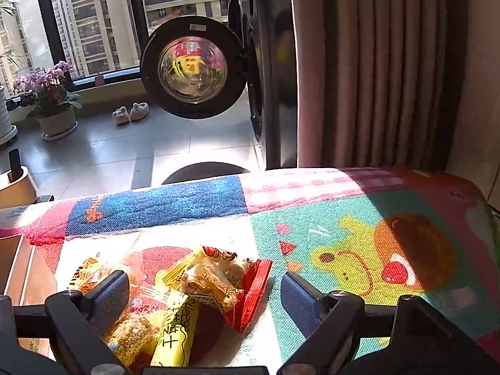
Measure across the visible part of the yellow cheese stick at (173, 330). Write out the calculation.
Actual size ~ 2.3 cm
Opposite edges: (161, 327), (193, 335)
Size in pixels = sqrt((193 - 161)**2 + (335 - 327)**2) = 33 px
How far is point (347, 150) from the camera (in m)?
0.53
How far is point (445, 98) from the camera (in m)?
0.46
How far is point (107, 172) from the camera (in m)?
1.57
